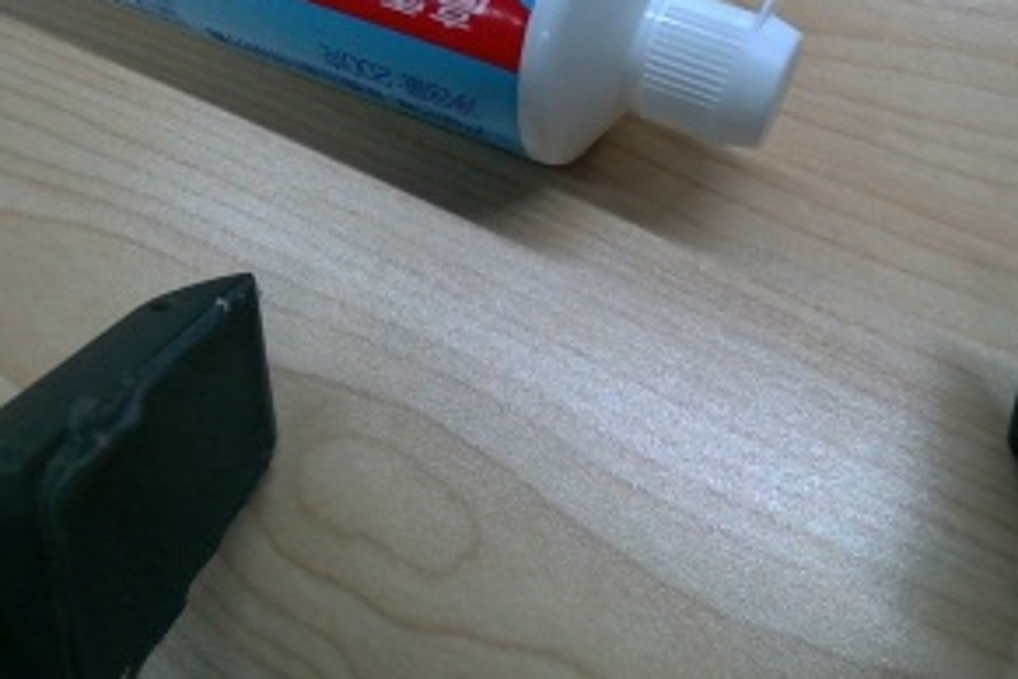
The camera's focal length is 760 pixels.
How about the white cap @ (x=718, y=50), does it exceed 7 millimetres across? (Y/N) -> Y.
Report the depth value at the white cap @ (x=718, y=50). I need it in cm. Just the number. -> 9.1
